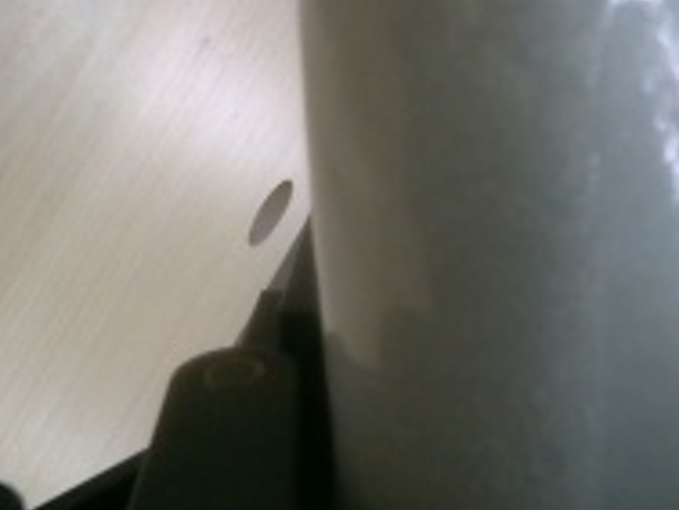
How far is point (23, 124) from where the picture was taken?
about 10.0 inches
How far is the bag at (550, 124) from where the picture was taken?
about 2.1 inches
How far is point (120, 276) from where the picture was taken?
about 14.8 inches
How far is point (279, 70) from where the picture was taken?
about 16.4 inches
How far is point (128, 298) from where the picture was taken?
about 15.6 inches
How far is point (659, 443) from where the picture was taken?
about 2.4 inches
